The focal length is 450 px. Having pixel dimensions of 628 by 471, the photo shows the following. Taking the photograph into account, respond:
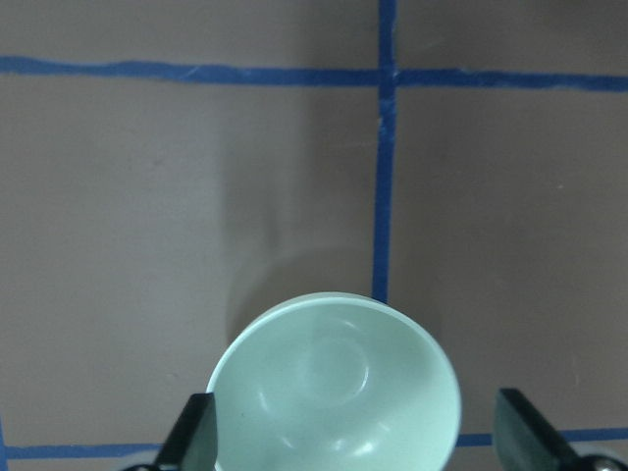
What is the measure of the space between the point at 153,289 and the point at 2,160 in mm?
107

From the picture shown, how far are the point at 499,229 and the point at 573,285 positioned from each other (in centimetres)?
6.5

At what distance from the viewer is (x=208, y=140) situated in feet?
0.836

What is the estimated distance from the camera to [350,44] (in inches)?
9.88

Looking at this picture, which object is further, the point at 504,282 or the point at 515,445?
the point at 504,282

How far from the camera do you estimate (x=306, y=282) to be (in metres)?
0.278

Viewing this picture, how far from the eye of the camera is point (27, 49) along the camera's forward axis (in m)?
0.237

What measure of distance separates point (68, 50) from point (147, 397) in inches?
8.10

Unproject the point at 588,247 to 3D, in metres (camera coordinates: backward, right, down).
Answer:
(-0.289, 0.173, 0.007)

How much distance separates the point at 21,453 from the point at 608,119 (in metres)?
0.418

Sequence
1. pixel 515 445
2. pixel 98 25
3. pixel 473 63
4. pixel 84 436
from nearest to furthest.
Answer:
pixel 515 445
pixel 98 25
pixel 473 63
pixel 84 436

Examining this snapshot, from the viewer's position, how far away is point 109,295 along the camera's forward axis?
0.269 m

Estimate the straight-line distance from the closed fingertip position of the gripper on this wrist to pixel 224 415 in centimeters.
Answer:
10.8

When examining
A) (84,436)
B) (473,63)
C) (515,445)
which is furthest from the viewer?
(84,436)

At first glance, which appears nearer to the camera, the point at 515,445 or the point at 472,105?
the point at 515,445

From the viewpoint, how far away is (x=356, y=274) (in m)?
0.279

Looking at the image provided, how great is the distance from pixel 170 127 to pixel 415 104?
13.9cm

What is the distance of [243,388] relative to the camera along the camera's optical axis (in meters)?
0.257

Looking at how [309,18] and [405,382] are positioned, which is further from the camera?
[405,382]

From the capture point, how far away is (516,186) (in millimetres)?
276

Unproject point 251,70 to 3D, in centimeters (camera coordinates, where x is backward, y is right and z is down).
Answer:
(-24.9, -3.5, -9.2)

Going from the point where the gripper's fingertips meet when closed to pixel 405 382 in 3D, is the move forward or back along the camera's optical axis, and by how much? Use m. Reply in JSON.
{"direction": "forward", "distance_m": 0.108}

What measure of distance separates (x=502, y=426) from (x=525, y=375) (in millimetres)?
190

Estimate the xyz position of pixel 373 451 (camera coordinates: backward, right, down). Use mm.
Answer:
(-275, 34, 130)

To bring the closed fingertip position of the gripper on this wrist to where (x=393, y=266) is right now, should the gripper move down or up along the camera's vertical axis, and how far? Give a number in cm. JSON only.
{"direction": "up", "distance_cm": 4.0}

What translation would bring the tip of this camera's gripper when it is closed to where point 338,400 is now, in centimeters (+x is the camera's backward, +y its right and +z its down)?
(-12.4, 0.1, 4.5)

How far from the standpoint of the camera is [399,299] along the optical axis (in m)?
0.286
